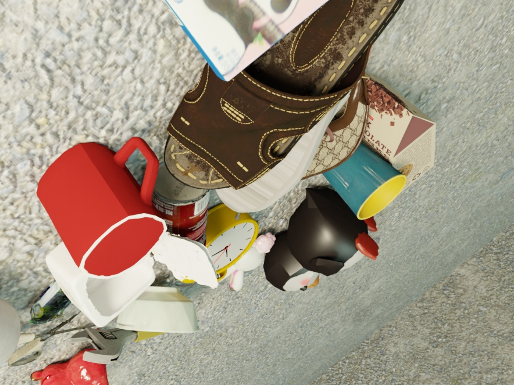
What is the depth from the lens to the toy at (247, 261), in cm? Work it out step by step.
Opposite edges: (272, 234), (228, 285)
Physical size across the line of sight: about 10.9 cm
Apparent size = sqrt((272 - 228)^2 + (285 - 234)^2) = 67 px
Focal length: about 530 px
Depth = focal length * physical size / apparent size = 530 * 10.9 / 67 = 86.2 cm
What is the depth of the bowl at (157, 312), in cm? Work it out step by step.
Opposite edges: (117, 317), (197, 322)
Physical size across the line of sight: about 11.4 cm
Apparent size = sqrt((197 - 117)^2 + (322 - 317)^2) = 80 px
Depth = focal length * physical size / apparent size = 530 * 11.4 / 80 = 75.5 cm
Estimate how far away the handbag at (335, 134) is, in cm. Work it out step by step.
Opposite edges: (366, 83), (302, 178)
Physical size across the line of sight: about 13.4 cm
Apparent size = sqrt((366 - 302)^2 + (178 - 83)^2) = 115 px
Depth = focal length * physical size / apparent size = 530 * 13.4 / 115 = 61.8 cm
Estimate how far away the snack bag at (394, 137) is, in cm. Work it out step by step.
Opposite edges: (364, 81), (434, 155)
Physical size across the line of sight: about 13.8 cm
Apparent size = sqrt((434 - 364)^2 + (155 - 81)^2) = 102 px
Depth = focal length * physical size / apparent size = 530 * 13.8 / 102 = 71.7 cm
